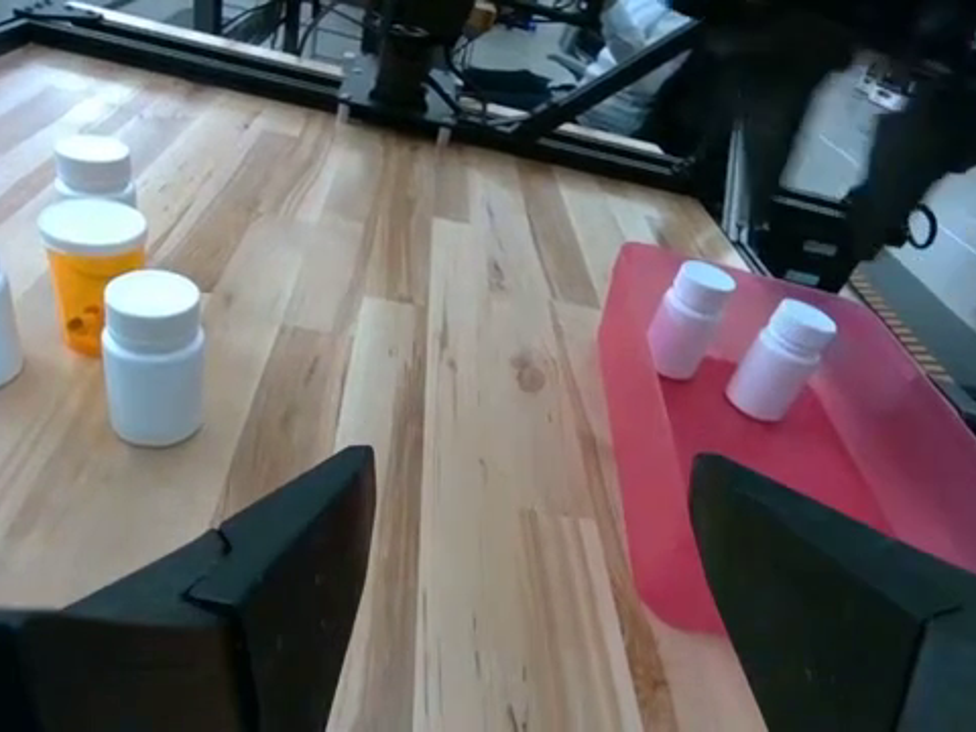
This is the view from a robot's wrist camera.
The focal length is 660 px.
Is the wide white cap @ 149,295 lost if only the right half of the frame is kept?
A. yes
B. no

A

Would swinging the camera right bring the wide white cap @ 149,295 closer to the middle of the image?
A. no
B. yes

A

